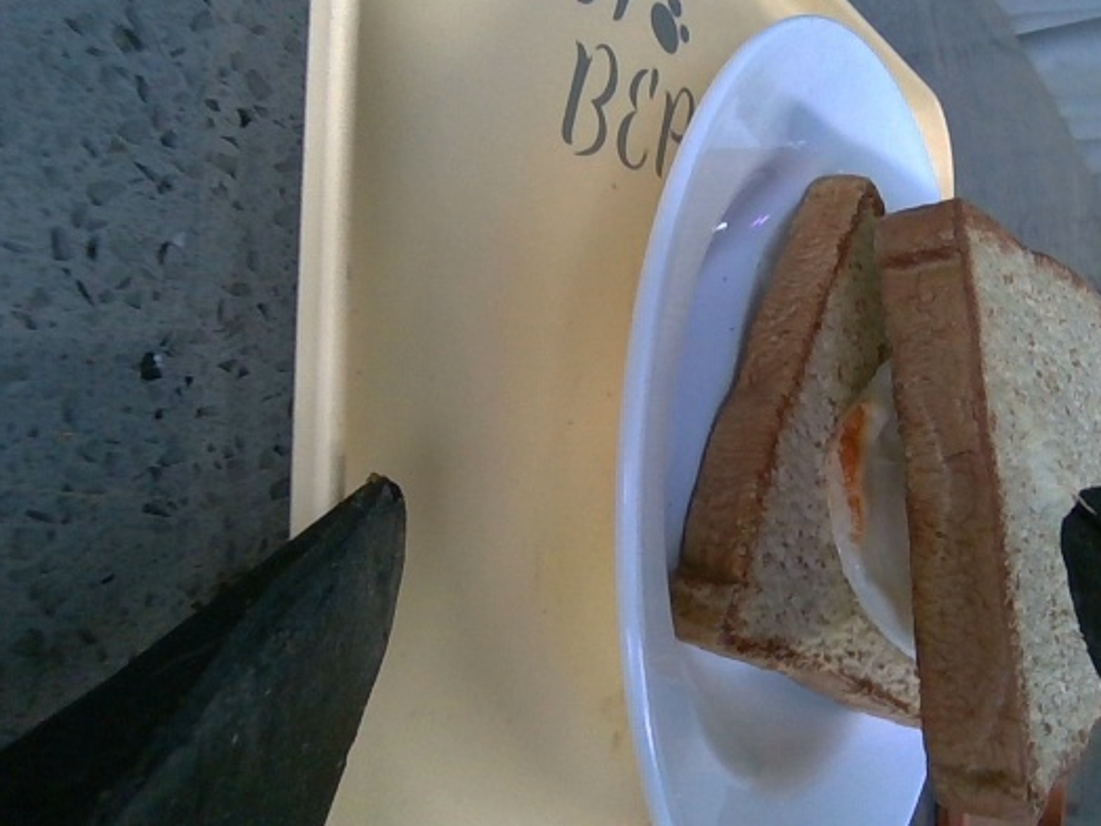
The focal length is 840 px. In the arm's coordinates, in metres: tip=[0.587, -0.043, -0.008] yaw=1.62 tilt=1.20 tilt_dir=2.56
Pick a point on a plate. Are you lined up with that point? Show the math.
Plate: at (736, 742)
Going straight down, the gripper lands at: (628, 514)
Error right in the image ≈ 0.078 m
Error up in the image ≈ -0.038 m
Image right, in the arm's axes = (cos(yaw), sin(yaw)) = (cos(1.62), sin(1.62)) = (-0.049, 0.999)
Image up, in the arm's axes = (-sin(yaw), cos(yaw)) = (-0.999, -0.049)
Move = error right × image right + error up × image up = 0.078 × (-0.049, 0.999) + (-0.038) × (-0.999, -0.049) = (0.034, 0.080) m
New position = tip + move = (0.587, -0.043) + (0.034, 0.080) = (0.621, 0.037) m
Length of the move = √(0.034² + 0.080²) = 0.087 m
Lined up (within 0.02 m)? 0.087 ≥ 0.02, so no
